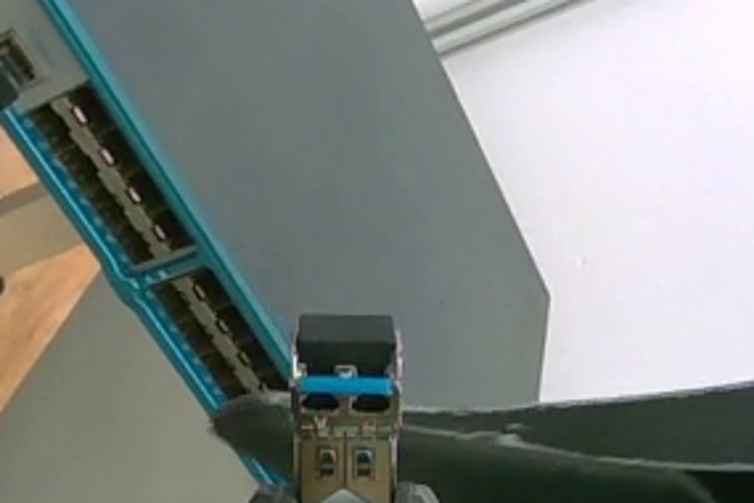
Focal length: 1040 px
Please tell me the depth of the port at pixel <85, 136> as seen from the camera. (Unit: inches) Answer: Approximately 12.0 in.
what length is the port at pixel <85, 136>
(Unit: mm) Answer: Approximately 57 mm.
